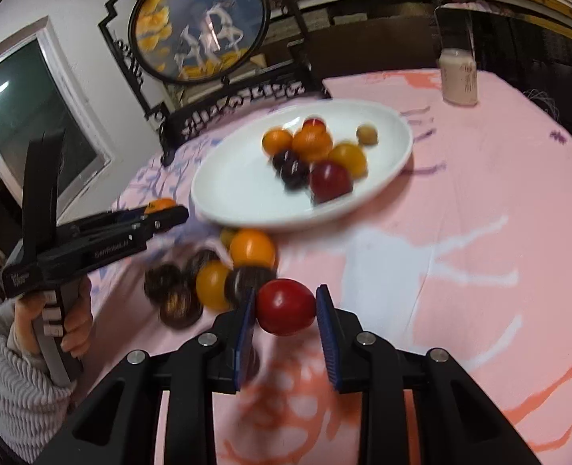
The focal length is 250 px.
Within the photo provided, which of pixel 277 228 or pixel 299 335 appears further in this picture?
pixel 277 228

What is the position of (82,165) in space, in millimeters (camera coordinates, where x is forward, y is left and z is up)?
(984, 1138, 368)

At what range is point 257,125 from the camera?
0.349 metres

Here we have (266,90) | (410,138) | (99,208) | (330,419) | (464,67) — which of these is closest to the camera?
(330,419)

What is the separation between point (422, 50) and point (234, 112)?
2.841 ft

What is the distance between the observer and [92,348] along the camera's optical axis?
7.64 inches

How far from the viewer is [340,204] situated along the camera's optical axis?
0.171m

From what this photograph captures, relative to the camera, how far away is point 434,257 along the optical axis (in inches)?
5.92

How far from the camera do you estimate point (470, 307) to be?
0.116 metres

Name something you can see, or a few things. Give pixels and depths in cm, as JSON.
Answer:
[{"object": "red plum", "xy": [330, 181], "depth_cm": 19.0}, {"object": "plate", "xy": [235, 185], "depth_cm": 29.0}]

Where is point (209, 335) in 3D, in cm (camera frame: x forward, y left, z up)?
(7.8, 2.7, -3.6)

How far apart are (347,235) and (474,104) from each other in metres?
0.338

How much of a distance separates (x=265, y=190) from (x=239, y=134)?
5.37 inches

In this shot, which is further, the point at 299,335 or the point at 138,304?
the point at 138,304

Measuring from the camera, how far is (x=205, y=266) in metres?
0.178

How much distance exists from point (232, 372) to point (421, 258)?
0.145 m

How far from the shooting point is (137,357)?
0.062 m

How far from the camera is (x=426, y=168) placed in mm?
210
